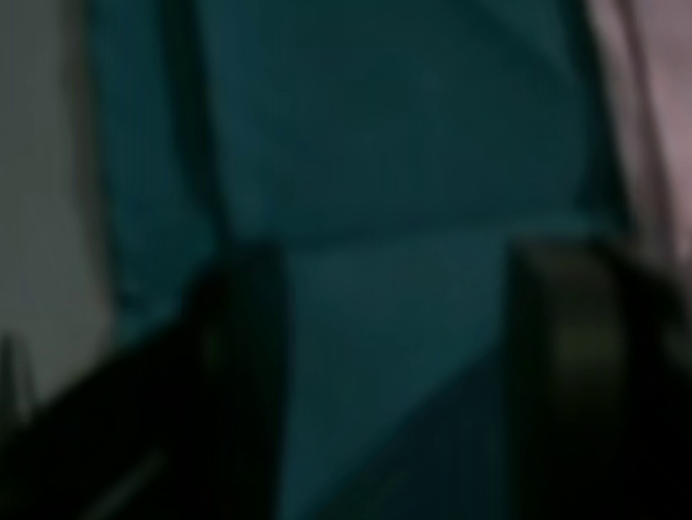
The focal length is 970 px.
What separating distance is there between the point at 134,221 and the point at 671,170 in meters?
0.124

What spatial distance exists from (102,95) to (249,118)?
0.129 ft

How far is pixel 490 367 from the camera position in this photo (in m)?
0.206

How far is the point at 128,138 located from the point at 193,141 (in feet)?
0.055

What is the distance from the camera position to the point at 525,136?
0.212 m

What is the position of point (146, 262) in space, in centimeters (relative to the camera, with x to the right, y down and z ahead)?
(-4.6, 0.2, 23.6)

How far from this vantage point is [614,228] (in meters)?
0.203

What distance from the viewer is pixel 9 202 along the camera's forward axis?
250 millimetres

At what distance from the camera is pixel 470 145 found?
0.216 meters

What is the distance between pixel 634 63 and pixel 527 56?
0.90 inches

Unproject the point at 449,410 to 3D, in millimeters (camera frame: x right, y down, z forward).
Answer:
(23, 33, 208)

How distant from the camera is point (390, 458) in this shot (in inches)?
8.28

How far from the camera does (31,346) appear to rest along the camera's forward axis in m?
0.242

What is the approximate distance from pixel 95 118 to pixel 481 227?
0.099 m

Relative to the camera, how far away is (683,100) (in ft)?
0.664

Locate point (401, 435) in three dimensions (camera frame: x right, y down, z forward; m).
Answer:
(0.012, 0.039, 0.210)

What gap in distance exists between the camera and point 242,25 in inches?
9.32
